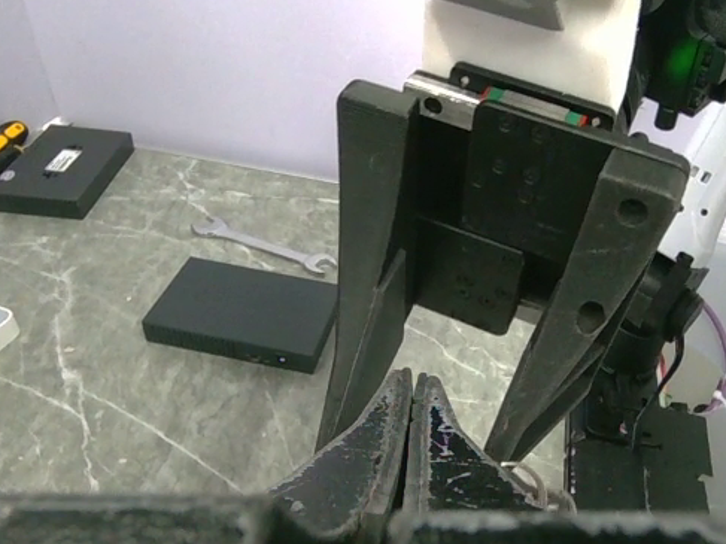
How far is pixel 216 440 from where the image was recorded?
1.750 feet

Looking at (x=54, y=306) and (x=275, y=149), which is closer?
(x=54, y=306)

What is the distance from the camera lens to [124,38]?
0.86 m

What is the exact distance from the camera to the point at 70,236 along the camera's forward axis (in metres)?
0.73

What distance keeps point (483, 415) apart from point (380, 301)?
395 mm

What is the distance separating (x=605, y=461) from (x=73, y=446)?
431 mm

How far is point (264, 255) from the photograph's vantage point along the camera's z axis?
2.356ft

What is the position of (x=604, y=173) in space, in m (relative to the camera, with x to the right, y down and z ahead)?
(0.062, -0.025, 0.159)

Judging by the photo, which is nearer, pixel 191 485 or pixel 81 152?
pixel 191 485

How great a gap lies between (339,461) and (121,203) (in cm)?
74.9

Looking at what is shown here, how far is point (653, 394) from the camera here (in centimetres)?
55.0

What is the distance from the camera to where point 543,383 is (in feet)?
0.59

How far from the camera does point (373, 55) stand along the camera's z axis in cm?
78.4

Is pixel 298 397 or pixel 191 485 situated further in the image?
pixel 298 397

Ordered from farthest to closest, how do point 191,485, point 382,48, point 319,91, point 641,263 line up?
point 319,91
point 382,48
point 191,485
point 641,263

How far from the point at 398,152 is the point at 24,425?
1.588ft

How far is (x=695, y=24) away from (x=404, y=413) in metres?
0.21

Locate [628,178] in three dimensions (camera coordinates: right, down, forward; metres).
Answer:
(0.067, -0.024, 0.157)

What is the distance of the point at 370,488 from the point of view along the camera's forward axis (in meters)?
0.08

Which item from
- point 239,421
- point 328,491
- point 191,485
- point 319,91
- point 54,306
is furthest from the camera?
point 319,91

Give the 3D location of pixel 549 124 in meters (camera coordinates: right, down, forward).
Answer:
(0.050, -0.039, 0.168)

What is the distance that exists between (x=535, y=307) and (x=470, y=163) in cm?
6.3

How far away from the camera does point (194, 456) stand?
52.1 centimetres
